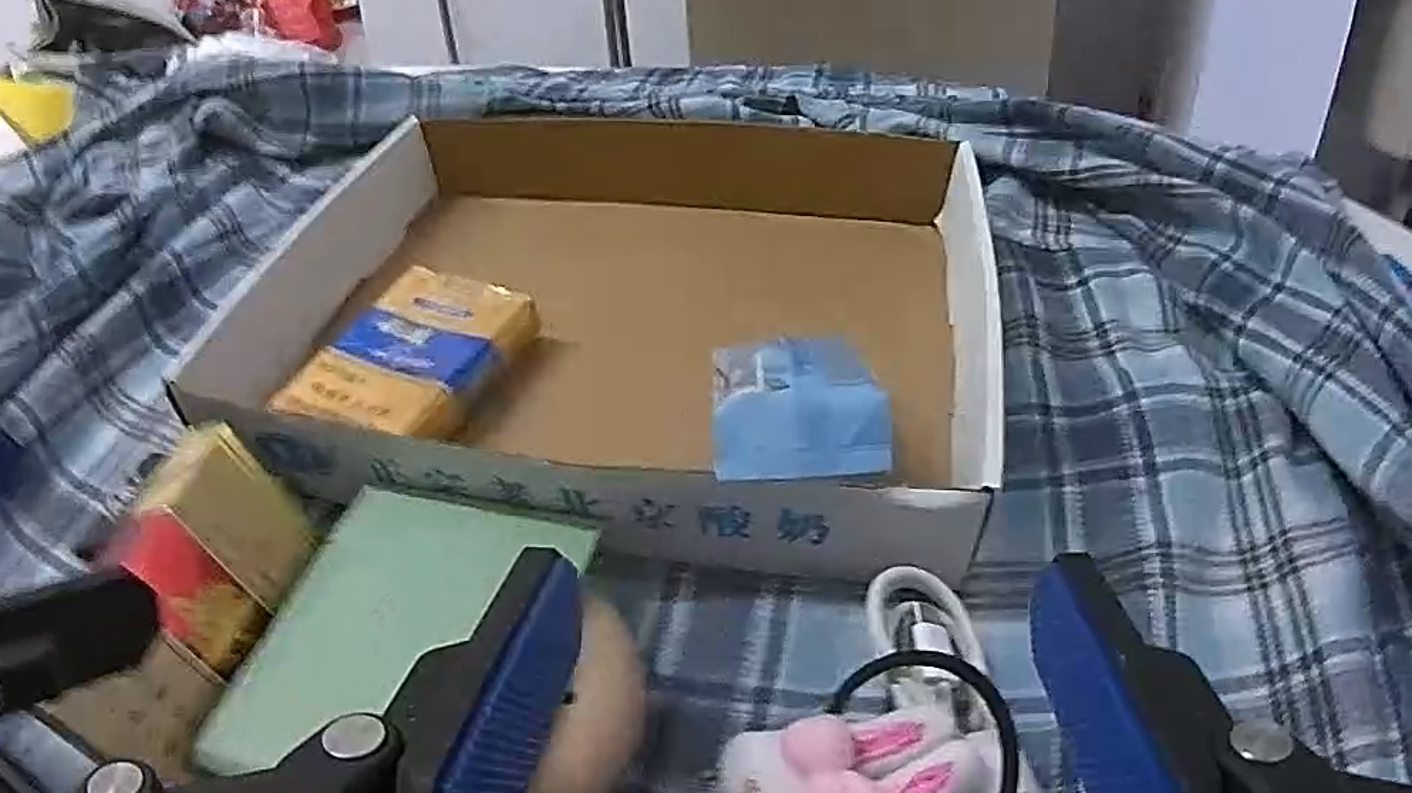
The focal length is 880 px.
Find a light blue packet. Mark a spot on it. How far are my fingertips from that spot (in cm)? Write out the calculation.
Where the fingertips would meet: pixel (804, 580), depth ≈ 12.9 cm
Light blue packet: pixel (797, 407), depth ≈ 20.2 cm
Ahead = object depth − fingertip depth = 20.2 − 12.9 = 7.3 cm
Right of the fingertips ≈ -0.1 cm
Down from the fingertips ≈ -2.1 cm
Straight-line distance = √(ahead² + right² + down²) = √(7.3² + (-0.1)² + (-2.1)²) = 7.6 cm
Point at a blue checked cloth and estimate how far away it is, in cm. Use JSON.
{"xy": [1301, 496], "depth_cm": 23.1}
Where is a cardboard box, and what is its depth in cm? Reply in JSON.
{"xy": [661, 246], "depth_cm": 34.3}
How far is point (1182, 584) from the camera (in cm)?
21.5
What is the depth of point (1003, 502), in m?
0.244
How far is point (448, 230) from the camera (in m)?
0.353
